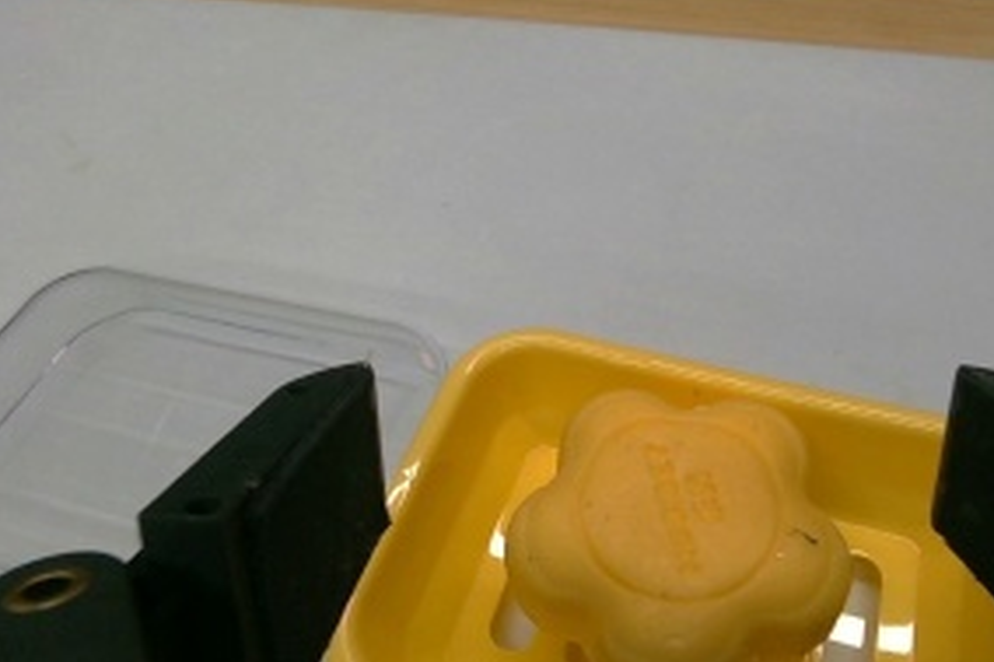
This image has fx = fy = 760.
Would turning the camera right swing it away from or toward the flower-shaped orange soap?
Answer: Toward
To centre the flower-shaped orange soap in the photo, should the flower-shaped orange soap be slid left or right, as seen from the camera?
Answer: Left
